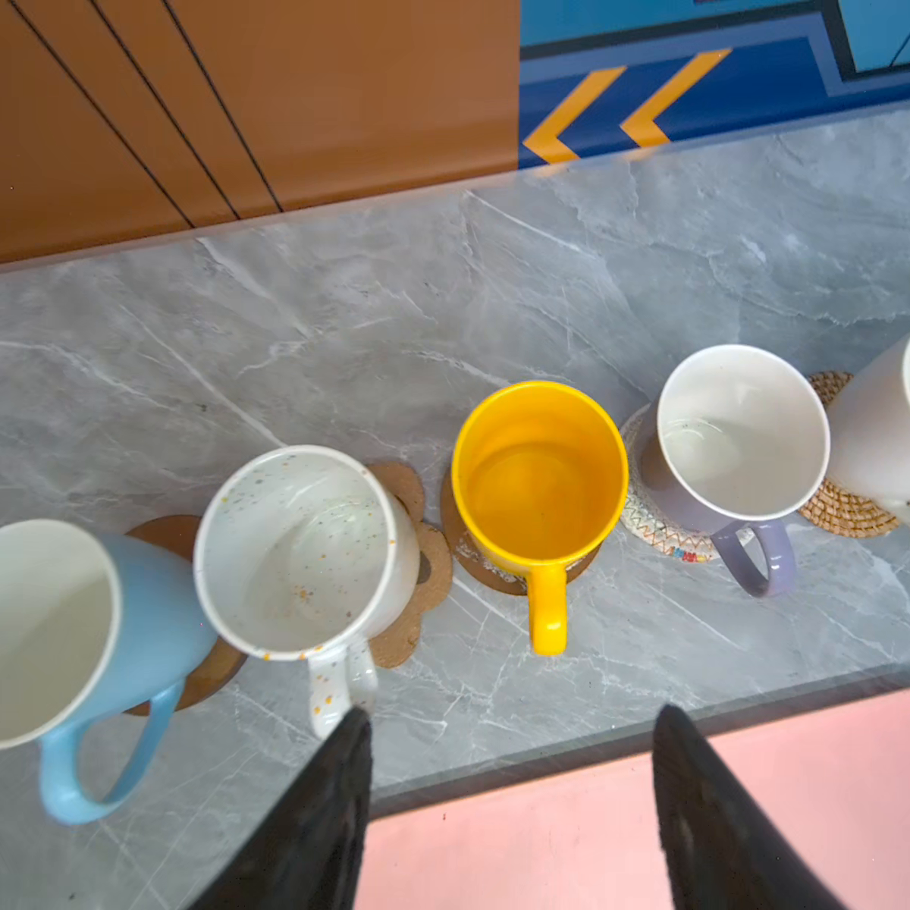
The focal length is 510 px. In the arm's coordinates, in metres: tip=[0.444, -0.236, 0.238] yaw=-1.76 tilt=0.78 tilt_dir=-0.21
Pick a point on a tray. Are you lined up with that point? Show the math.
Tray: at (828, 789)
Going straight down, the gripper lands at: (502, 660)
Gap right in the picture ≈ 0.186 m
Gap up in the picture ≈ -0.065 m
Picture right, in the arm's axes = (cos(yaw), sin(yaw)) = (cos(-1.76), sin(-1.76)) = (-0.188, -0.982)
Picture up, in the arm's axes = (-sin(yaw), cos(yaw)) = (0.982, -0.188)
Move = gap right × picture right + gap up × picture up = 0.186 × (-0.188, -0.982) + (-0.065) × (0.982, -0.188) = (-0.099, -0.170) m
Goal = tip + move = (0.444, -0.236) + (-0.099, -0.170) = (0.345, -0.406) m
Length of the move = √((-0.099)² + (-0.170)²) = 0.197 m
Lined up (within 0.02 m)? 0.197 ≥ 0.02, so no
